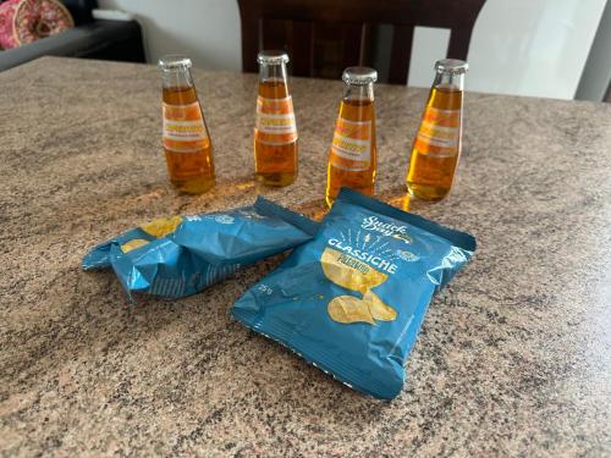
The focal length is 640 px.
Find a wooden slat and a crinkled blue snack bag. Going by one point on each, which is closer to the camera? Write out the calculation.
Wooden slat: at (400, 54), depth ≈ 96.5 cm
Crinkled blue snack bag: at (357, 292), depth ≈ 48.3 cm
Compare the depths: 48.3 < 96.5
Closer: crinkled blue snack bag
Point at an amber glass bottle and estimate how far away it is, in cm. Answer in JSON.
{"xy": [439, 134], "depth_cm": 60.0}
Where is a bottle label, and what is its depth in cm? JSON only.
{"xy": [351, 145], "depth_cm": 59.1}
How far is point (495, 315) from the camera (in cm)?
51.4
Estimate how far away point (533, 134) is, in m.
0.799
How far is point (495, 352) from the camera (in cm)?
48.4
